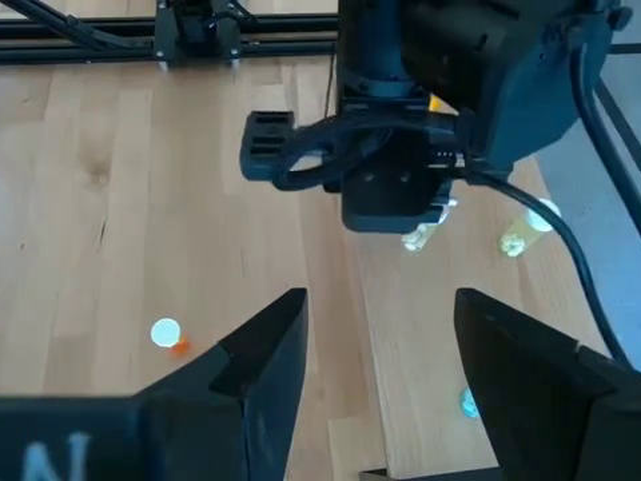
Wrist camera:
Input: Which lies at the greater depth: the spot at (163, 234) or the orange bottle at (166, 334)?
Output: the spot at (163, 234)
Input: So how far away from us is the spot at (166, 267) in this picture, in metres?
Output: 0.508 m
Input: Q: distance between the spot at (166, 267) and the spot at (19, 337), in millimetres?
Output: 164 mm
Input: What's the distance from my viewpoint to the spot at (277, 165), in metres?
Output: 0.257 m
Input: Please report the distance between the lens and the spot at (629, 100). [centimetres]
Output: 184.0 cm
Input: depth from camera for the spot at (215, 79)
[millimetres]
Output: 646 mm
